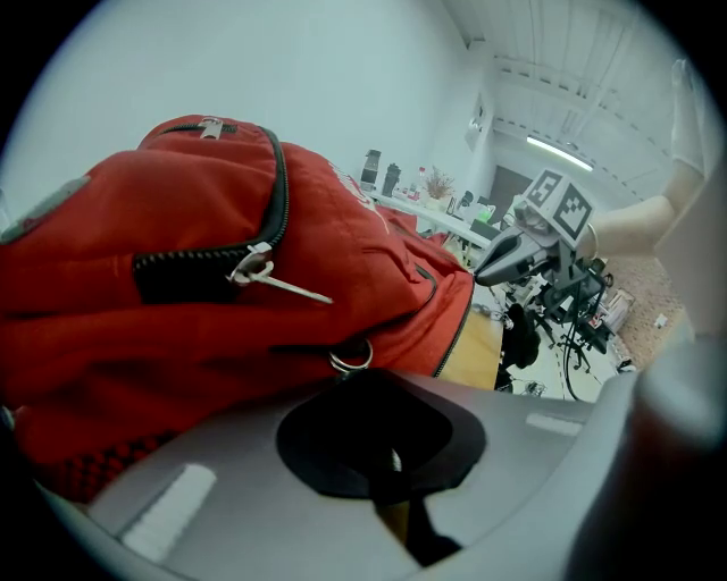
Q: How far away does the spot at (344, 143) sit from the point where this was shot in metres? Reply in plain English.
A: Approximately 0.810 meters.
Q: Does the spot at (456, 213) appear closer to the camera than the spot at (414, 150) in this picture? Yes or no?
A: no
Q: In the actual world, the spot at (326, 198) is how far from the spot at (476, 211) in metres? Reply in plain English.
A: Estimated: 2.181 meters.
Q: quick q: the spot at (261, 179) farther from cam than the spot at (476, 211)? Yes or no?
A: no
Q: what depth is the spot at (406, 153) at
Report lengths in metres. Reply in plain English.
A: Roughly 1.185 meters from the viewpoint.
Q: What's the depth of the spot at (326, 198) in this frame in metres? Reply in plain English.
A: I'd say 0.105 meters.
